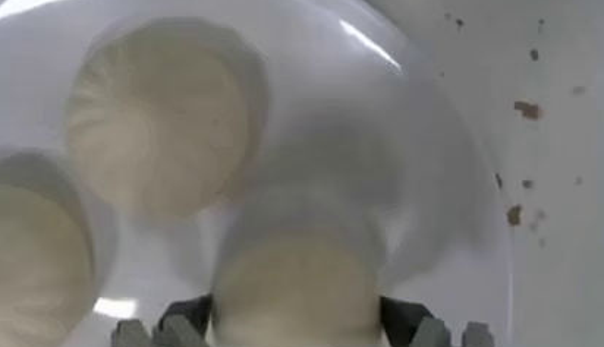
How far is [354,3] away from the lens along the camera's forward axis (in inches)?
9.10

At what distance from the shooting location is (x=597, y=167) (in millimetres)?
269

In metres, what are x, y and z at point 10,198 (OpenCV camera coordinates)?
(-0.130, 0.011, 0.205)

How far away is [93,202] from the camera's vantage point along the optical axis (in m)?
0.221

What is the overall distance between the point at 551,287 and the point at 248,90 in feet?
0.632

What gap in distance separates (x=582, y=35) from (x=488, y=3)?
56 mm

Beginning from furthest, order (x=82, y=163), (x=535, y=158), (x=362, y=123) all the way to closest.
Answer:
(x=535, y=158)
(x=362, y=123)
(x=82, y=163)

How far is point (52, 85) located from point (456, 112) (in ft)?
0.645

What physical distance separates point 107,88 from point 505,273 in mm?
212

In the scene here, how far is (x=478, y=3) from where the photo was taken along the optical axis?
260 millimetres

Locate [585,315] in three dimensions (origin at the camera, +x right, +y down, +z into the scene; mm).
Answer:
(154, 78, 267)

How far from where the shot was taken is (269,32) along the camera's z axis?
9.02 inches

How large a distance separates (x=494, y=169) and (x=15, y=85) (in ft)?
0.785

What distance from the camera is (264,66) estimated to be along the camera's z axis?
0.232 m

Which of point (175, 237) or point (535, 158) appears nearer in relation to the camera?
point (175, 237)

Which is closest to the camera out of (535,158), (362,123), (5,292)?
(5,292)

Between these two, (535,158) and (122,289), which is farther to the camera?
(535,158)

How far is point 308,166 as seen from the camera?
0.238 meters

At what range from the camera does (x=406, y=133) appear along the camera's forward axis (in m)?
0.241

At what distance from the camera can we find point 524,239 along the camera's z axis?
0.261 metres

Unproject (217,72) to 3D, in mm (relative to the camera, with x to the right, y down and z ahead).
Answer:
(-40, -47, 227)

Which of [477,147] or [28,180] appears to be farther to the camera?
[477,147]

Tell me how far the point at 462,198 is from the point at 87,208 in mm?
183
